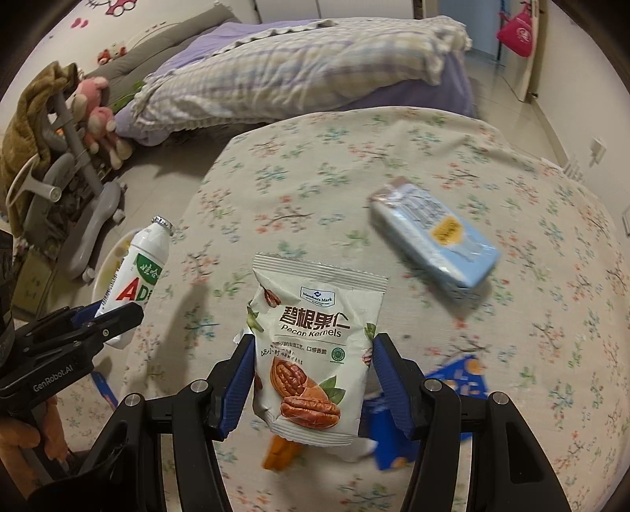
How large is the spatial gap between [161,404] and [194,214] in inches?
11.29

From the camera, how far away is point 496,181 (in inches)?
8.95

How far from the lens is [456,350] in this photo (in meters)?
0.165

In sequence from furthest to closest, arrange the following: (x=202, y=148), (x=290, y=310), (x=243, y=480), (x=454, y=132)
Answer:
(x=202, y=148)
(x=454, y=132)
(x=243, y=480)
(x=290, y=310)

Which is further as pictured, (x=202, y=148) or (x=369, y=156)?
(x=202, y=148)

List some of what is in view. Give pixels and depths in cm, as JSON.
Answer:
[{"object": "orange scrap", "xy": [277, 452], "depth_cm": 14.0}, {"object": "blue carton", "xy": [435, 241], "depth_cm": 17.2}, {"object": "dark blue box", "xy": [465, 378], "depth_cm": 13.4}, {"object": "pecan bag", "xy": [317, 347], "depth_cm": 11.2}]

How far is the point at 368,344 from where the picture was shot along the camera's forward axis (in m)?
0.113

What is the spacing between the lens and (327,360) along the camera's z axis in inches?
4.28

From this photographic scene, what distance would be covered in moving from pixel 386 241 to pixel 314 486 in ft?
0.728

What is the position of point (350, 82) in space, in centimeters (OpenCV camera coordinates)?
(5.7, -33.2, 31.3)

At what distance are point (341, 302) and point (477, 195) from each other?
223mm

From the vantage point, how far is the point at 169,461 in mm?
153

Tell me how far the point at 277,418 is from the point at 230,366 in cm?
3.3

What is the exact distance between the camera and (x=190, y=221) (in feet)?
0.945

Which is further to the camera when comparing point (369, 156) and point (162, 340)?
point (369, 156)

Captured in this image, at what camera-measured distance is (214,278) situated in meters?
0.232

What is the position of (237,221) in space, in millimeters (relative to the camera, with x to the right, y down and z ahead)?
(-90, -63, 260)

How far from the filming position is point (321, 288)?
0.125 metres
